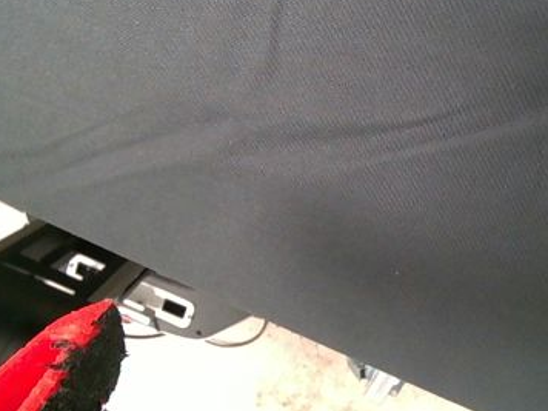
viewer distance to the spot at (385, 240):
0.171 m
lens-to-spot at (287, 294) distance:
0.190 m
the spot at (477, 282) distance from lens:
0.170 m
